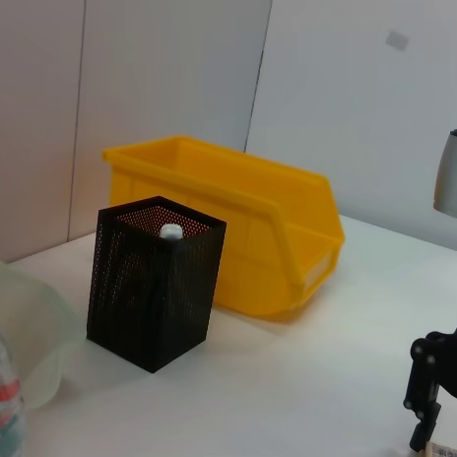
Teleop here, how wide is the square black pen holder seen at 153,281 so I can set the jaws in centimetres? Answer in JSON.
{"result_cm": 9.9}
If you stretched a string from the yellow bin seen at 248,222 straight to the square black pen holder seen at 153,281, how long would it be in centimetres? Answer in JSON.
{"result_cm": 12.3}
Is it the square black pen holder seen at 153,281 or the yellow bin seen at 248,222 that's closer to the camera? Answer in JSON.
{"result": "square black pen holder"}
